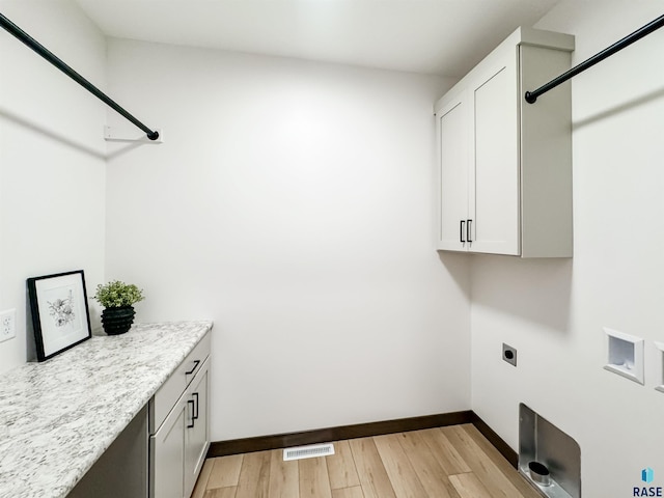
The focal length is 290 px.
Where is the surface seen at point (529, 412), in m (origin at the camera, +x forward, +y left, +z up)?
(1.74, -1.19, -0.98)

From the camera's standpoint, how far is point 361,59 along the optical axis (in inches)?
77.0

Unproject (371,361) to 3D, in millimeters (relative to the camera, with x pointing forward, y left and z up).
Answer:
(2055, -284, -800)

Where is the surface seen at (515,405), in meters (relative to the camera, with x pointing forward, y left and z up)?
(1.79, -1.14, -0.97)

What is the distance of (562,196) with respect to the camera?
55.5 inches

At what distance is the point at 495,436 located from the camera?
6.33ft

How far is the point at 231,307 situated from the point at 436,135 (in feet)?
6.13

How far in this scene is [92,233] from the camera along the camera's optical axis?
5.42 ft

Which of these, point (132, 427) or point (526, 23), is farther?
point (526, 23)

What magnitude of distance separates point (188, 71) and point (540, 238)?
88.3 inches

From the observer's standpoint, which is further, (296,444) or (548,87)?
(296,444)

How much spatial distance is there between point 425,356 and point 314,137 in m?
1.76

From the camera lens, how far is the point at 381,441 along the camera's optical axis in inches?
78.0

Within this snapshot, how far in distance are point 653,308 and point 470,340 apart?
3.96 feet

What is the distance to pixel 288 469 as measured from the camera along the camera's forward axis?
1734 mm

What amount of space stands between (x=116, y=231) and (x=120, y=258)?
17 centimetres

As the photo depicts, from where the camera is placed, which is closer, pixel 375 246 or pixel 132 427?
pixel 132 427

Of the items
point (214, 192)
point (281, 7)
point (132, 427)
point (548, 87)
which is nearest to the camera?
point (132, 427)

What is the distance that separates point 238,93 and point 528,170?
1.75m

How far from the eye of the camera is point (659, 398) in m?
1.09

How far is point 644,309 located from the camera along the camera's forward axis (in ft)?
3.72

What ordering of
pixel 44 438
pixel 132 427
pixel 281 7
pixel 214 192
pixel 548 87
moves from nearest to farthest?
1. pixel 44 438
2. pixel 132 427
3. pixel 548 87
4. pixel 281 7
5. pixel 214 192

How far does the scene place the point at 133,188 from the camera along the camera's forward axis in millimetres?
1784
